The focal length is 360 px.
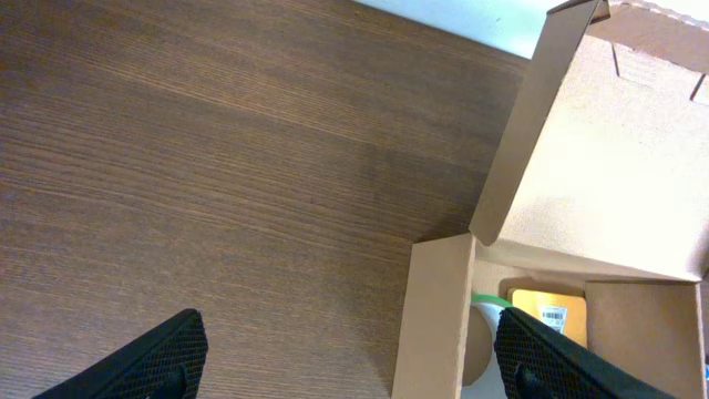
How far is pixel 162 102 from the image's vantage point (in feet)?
1.012

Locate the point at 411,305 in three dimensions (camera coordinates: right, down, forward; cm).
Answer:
(4.7, 8.8, 30.3)

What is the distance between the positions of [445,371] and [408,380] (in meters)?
0.061

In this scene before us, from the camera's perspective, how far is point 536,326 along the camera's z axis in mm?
80

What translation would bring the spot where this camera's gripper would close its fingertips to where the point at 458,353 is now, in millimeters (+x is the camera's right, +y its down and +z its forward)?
(63, 59, 122)

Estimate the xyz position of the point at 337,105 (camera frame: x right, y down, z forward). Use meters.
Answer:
(-0.017, -0.090, 0.343)

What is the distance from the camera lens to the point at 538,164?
8.79 inches

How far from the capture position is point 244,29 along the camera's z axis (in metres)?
0.338

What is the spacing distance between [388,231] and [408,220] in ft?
0.073

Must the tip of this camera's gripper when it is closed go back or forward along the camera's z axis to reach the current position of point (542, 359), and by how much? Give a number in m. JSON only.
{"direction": "back", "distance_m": 0.021}

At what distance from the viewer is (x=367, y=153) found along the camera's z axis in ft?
1.116

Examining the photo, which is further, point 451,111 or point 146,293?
point 451,111

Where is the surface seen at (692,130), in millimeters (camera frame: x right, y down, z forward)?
(217, -45, 229)

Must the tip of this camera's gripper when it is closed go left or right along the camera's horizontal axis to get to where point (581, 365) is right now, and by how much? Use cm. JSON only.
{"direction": "right", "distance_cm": 4.2}

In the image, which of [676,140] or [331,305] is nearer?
[676,140]

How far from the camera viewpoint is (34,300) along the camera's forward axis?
0.260 m

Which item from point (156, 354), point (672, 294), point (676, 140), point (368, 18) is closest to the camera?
point (156, 354)

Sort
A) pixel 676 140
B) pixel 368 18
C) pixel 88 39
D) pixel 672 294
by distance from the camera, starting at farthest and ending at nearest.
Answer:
pixel 368 18
pixel 88 39
pixel 672 294
pixel 676 140

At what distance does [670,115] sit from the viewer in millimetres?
224

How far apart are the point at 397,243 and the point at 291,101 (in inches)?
6.43

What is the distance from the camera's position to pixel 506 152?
21.1 cm

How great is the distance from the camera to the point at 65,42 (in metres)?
0.301

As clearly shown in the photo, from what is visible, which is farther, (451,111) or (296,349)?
(451,111)

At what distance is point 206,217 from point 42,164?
0.131 meters

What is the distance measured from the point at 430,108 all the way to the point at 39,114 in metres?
0.340

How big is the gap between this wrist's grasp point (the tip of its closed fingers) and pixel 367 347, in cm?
22.9

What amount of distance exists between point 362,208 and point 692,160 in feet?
0.782
